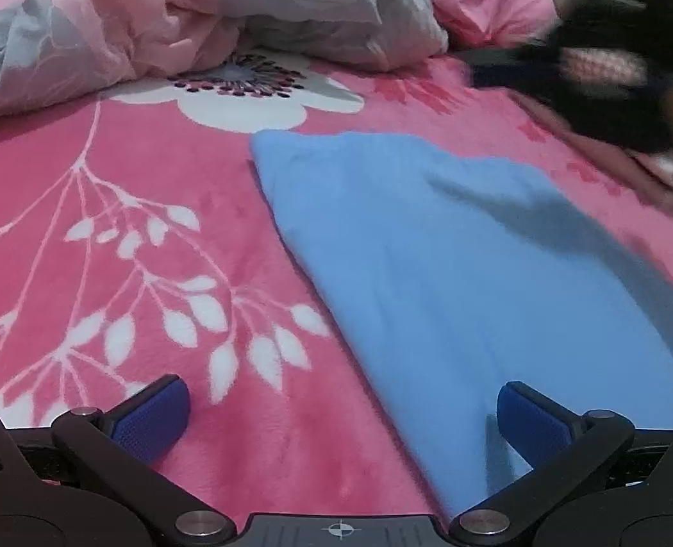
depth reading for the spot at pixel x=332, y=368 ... 0.16 metres
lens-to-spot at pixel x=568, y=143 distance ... 0.51 metres
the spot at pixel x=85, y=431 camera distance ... 0.08 metres
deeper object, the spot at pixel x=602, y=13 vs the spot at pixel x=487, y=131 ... the spot at pixel x=487, y=131
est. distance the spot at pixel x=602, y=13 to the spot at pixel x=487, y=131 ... 0.27 metres
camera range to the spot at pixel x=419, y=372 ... 0.16 metres
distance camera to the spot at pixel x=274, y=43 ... 0.46 metres
